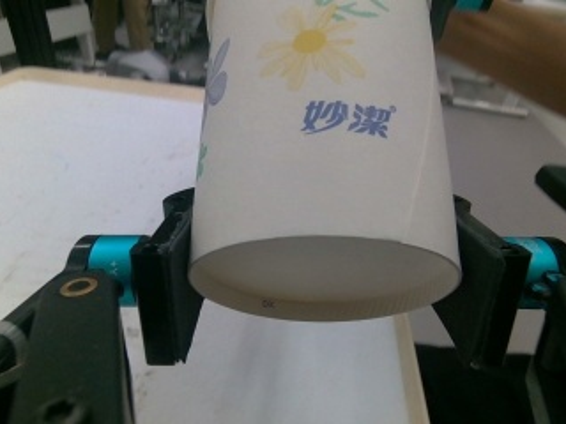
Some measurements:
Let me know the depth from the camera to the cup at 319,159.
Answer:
0.069 m
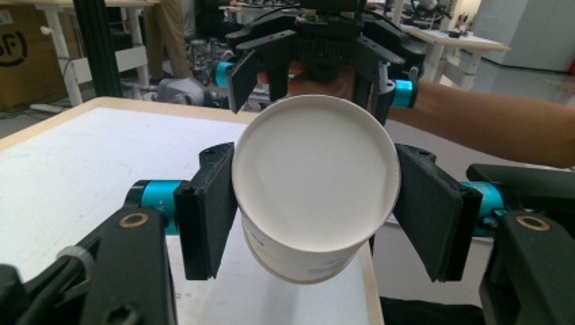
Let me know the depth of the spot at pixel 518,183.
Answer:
0.362 m
